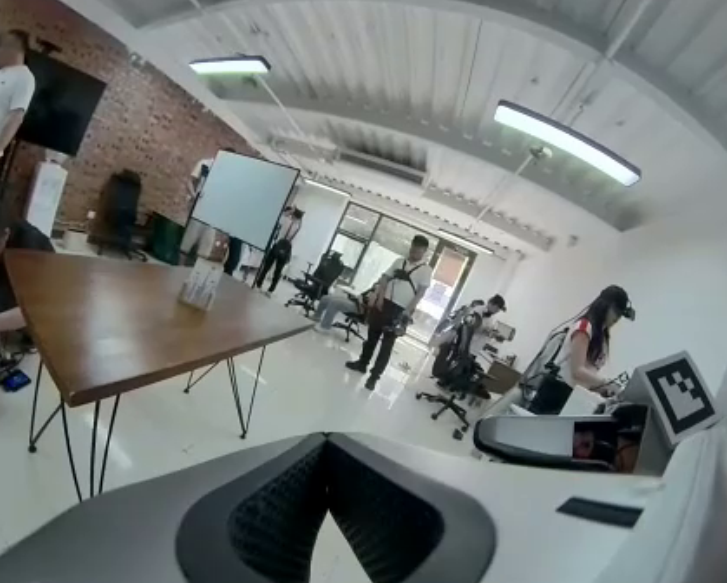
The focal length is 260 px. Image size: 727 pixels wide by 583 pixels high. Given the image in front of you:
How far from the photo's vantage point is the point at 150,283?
67.9cm

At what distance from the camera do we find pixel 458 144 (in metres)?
2.816

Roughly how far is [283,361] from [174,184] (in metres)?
3.350

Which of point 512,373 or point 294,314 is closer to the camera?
point 294,314

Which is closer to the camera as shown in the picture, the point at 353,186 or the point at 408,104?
the point at 408,104

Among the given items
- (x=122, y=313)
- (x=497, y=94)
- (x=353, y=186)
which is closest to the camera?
(x=122, y=313)

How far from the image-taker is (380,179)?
427.6 cm

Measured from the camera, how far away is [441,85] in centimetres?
216.1

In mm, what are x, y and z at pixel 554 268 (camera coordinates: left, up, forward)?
(-3328, 415, 4141)

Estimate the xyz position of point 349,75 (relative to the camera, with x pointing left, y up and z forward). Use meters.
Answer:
(0.090, 2.401, 2.454)

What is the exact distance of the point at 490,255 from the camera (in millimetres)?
5256

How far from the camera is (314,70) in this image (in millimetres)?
2496

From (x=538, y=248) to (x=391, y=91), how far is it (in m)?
3.860

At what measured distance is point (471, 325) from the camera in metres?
2.857

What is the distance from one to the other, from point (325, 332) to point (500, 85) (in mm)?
3662

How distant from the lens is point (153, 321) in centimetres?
50.5

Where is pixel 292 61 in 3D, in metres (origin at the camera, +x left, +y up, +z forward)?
(0.740, 2.686, 2.411)

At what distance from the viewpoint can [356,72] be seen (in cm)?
236.1

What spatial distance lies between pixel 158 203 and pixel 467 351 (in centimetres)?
470.6

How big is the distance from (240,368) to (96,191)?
3.017 metres

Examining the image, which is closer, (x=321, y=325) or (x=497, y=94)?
(x=497, y=94)

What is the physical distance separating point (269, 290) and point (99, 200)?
292.1 cm

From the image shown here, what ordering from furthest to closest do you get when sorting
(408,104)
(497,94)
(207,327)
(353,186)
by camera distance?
1. (353,186)
2. (408,104)
3. (497,94)
4. (207,327)
